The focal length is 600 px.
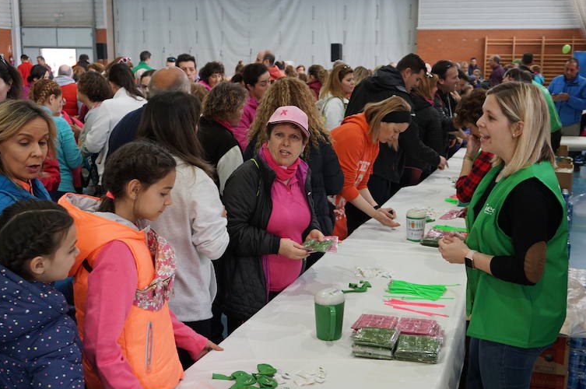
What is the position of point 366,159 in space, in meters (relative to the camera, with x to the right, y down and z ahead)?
(0.45, -0.21, 3.71)

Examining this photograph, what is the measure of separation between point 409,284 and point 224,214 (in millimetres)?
828

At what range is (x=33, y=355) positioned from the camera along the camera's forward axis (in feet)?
4.39

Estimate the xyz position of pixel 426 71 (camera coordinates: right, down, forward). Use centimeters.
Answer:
(122, -111, 541)

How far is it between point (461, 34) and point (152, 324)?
14978 millimetres

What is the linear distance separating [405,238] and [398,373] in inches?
58.9

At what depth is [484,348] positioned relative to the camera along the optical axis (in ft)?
6.56

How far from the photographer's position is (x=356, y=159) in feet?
11.9

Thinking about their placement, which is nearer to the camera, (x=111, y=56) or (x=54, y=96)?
(x=54, y=96)

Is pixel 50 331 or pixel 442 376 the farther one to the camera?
pixel 442 376

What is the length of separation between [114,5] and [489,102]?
17931 millimetres

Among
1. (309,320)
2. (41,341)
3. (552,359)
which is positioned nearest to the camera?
(41,341)

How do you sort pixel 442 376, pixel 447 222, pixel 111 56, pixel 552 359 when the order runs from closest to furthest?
1. pixel 442 376
2. pixel 552 359
3. pixel 447 222
4. pixel 111 56

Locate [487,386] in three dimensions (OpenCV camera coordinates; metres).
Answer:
(0.67, 0.66, 2.05)

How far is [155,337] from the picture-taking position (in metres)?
1.70

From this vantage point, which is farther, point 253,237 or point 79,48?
point 79,48

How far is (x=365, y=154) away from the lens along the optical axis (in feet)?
12.1

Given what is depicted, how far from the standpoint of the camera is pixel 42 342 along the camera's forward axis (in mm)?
1343

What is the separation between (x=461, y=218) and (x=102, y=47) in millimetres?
14895

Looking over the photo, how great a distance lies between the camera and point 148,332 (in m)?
1.66

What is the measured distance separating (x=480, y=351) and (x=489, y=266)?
0.33m

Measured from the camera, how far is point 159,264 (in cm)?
168

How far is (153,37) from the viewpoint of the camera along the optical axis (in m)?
17.8
